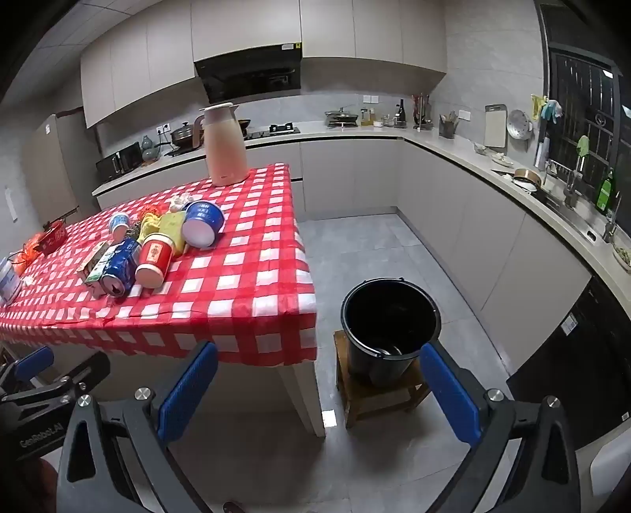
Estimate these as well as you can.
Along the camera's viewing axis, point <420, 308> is 59.5 cm out.
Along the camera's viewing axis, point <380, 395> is 62.7 cm out.
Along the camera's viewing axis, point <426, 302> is 57.2 cm out.
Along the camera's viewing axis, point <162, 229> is 42.3 cm out.
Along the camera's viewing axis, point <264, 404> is 91.0 cm out.
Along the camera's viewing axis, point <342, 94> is 190.3 cm out.
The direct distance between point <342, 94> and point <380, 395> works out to 245.4 cm.
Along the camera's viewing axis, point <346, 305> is 57.0 cm out.
